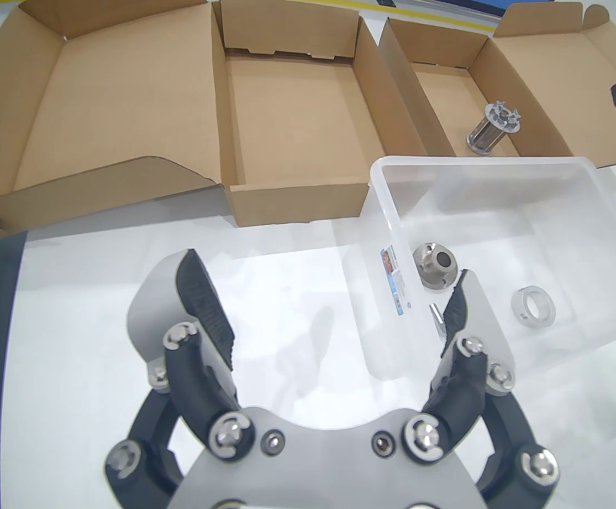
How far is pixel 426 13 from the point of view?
4.416 feet

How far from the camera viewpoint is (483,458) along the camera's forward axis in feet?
0.761

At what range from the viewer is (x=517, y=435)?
0.229ft

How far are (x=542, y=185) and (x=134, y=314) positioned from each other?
437mm

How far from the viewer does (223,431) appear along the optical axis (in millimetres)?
60

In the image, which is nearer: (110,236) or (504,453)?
(504,453)

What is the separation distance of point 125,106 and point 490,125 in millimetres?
457

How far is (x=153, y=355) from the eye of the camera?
0.084 m

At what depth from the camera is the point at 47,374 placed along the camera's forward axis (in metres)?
0.213

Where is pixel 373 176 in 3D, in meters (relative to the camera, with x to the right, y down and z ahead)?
(0.056, -0.067, 0.229)

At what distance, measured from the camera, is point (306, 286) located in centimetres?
27.5

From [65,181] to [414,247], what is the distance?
33.6 centimetres

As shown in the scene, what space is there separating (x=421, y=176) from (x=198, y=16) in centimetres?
34.1

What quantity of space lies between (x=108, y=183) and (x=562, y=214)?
0.509m

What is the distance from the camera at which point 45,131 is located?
272 millimetres

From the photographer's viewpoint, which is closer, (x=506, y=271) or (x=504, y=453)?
(x=504, y=453)

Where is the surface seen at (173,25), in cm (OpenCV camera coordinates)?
(-16.7, -28.4, 31.9)

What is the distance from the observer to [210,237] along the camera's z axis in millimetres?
281

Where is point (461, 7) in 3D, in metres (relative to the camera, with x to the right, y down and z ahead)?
(0.836, -1.356, 1.351)

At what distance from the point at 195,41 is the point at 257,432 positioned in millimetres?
401

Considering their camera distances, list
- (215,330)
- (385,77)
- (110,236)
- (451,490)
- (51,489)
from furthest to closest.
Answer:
1. (385,77)
2. (110,236)
3. (51,489)
4. (215,330)
5. (451,490)

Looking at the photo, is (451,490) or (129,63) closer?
(451,490)

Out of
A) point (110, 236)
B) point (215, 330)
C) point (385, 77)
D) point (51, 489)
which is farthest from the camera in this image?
point (385, 77)
